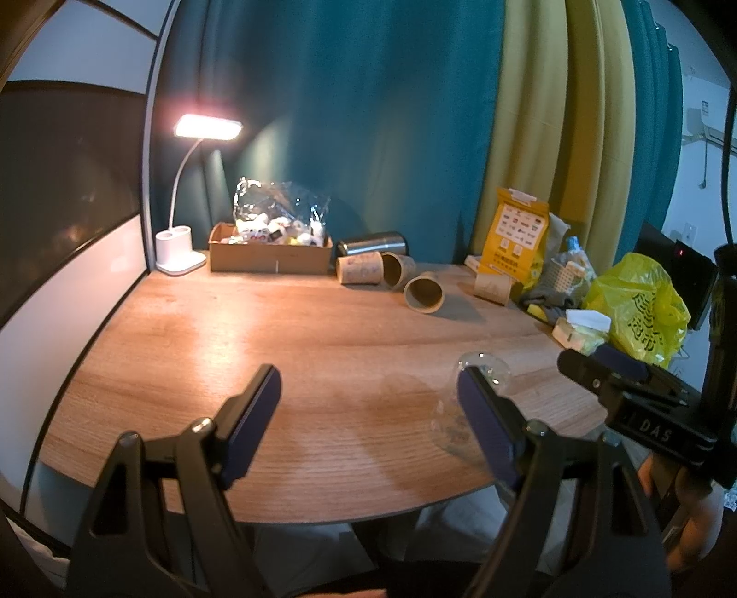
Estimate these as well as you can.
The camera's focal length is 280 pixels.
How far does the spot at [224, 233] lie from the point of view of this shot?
Measured from the camera, the spot at [224, 233] is 593 mm away.

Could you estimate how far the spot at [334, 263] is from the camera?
The spot at [334, 263] is at a depth of 655 mm.

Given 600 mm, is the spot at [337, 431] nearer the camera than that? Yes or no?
yes

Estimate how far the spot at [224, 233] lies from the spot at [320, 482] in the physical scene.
The estimated distance from the spot at [224, 233] to the spot at [320, 482] is 576 mm.

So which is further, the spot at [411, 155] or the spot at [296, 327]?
In this photo, of the spot at [411, 155] and the spot at [296, 327], the more distant one is the spot at [411, 155].

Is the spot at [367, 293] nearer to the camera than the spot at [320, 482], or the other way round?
Checking the spot at [320, 482] against the spot at [367, 293], the one with less depth is the spot at [320, 482].

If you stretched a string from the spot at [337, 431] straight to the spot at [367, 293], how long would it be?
Straight-line distance, the spot at [337, 431] to the spot at [367, 293]: 333 mm.

